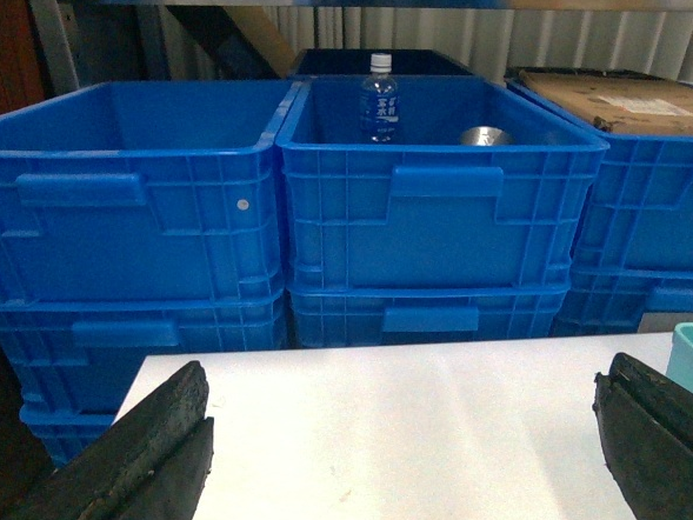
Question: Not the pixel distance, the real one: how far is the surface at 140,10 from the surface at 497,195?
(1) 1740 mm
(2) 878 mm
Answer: 2

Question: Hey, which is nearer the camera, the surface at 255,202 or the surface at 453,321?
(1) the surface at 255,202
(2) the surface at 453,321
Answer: 1

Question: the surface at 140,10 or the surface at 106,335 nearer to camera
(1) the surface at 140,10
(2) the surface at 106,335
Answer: 2

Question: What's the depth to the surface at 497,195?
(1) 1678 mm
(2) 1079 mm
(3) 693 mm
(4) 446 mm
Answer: 4

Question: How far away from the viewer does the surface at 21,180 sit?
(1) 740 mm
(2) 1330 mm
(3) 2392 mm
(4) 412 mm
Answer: 4

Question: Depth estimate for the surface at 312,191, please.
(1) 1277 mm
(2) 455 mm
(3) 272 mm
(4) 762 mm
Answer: 2

